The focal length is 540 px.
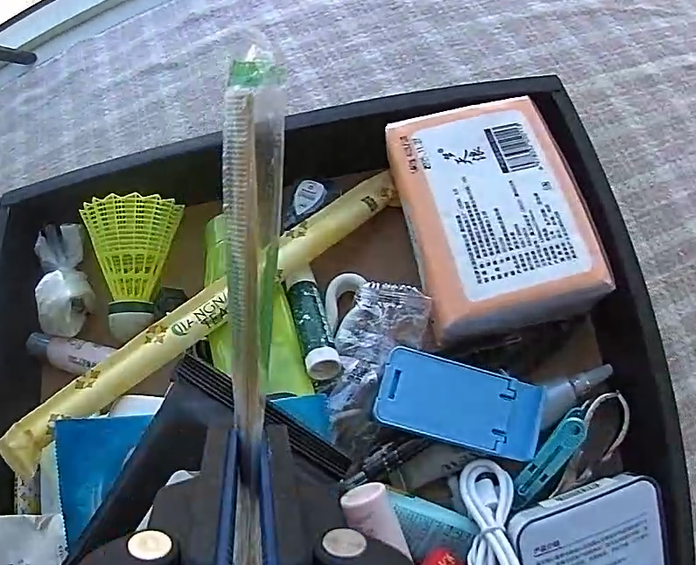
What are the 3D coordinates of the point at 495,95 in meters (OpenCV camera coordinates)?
(0.080, -0.097, 0.267)

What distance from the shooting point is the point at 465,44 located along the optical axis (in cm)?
34.7

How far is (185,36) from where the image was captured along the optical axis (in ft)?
1.27

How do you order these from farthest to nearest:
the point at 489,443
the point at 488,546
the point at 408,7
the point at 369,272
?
the point at 408,7 → the point at 369,272 → the point at 489,443 → the point at 488,546

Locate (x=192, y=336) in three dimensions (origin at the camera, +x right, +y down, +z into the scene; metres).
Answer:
(-0.071, 0.025, 0.240)

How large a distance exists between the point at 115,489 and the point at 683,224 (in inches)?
13.05

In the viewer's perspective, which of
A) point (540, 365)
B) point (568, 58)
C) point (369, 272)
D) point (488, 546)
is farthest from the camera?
point (568, 58)

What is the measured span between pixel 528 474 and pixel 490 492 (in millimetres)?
19

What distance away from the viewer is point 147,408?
0.724 feet

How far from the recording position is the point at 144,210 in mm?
272

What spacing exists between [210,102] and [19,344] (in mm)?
206

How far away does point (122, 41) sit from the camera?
0.40m

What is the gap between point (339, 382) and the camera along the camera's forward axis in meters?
0.24

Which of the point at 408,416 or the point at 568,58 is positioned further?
the point at 568,58

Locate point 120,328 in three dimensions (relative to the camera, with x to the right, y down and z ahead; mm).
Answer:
(-122, 25, 273)

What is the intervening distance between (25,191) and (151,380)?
15.3 cm

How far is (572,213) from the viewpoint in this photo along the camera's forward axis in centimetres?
23.5

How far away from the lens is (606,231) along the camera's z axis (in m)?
0.24

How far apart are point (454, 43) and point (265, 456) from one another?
331 millimetres

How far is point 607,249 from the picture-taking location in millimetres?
237

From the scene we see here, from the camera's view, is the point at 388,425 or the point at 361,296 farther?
the point at 361,296

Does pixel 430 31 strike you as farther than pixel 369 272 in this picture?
Yes

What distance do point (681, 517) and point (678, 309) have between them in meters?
0.12
